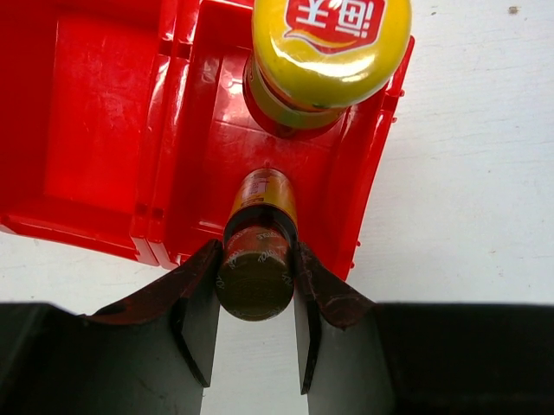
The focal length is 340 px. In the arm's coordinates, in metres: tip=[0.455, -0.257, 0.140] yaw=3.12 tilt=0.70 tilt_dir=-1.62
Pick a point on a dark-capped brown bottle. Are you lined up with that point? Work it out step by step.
Dark-capped brown bottle: at (257, 264)
Where the gripper would land if lowered vertically: (258, 248)
Error right in the picture ≈ 0.000 m
Error up in the picture ≈ 0.004 m
Picture right, in the arm's axes = (cos(yaw), sin(yaw)) = (cos(3.12), sin(3.12)) = (-1.000, 0.022)
Picture up, in the arm's axes = (-sin(yaw), cos(yaw)) = (-0.022, -1.000)
Move = error right · picture right + error up · picture up = 0.000 · (-1.000, 0.022) + 0.004 · (-0.022, -1.000) = (0.000, -0.004) m
New position = tip + move = (0.455, -0.257) + (0.000, -0.004) = (0.455, -0.261) m
Distance to move = √(0.000² + (-0.004)²) = 0.004 m
Lined up (within 0.02 m)? 0.004 < 0.02, so yes
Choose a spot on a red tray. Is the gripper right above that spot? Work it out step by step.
Red tray: at (105, 130)
Where the gripper would land if lowered vertically: (258, 248)
Error right in the picture ≈ -0.120 m
Error up in the picture ≈ 0.057 m
Picture right, in the arm's axes = (cos(yaw), sin(yaw)) = (cos(3.12), sin(3.12)) = (-1.000, 0.022)
Picture up, in the arm's axes = (-sin(yaw), cos(yaw)) = (-0.022, -1.000)
Move = error right · picture right + error up · picture up = -0.120 · (-1.000, 0.022) + 0.057 · (-0.022, -1.000) = (0.119, -0.060) m
New position = tip + move = (0.455, -0.257) + (0.119, -0.060) = (0.574, -0.317) m
Distance to move = √(0.119² + (-0.060)²) = 0.133 m
Lined up (within 0.02 m)? 0.133 ≥ 0.02, so no
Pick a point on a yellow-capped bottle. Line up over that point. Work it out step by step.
Yellow-capped bottle: at (331, 44)
Where the gripper would land if lowered vertically: (258, 248)
Error right in the picture ≈ 0.017 m
Error up in the picture ≈ 0.064 m
Picture right, in the arm's axes = (cos(yaw), sin(yaw)) = (cos(3.12), sin(3.12)) = (-1.000, 0.022)
Picture up, in the arm's axes = (-sin(yaw), cos(yaw)) = (-0.022, -1.000)
Move = error right · picture right + error up · picture up = 0.017 · (-1.000, 0.022) + 0.064 · (-0.022, -1.000) = (-0.018, -0.064) m
New position = tip + move = (0.455, -0.257) + (-0.018, -0.064) = (0.437, -0.321) m
Distance to move = √((-0.018)² + (-0.064)²) = 0.066 m
Lined up before moving (within 0.02 m)? 0.066 ≥ 0.02, so no
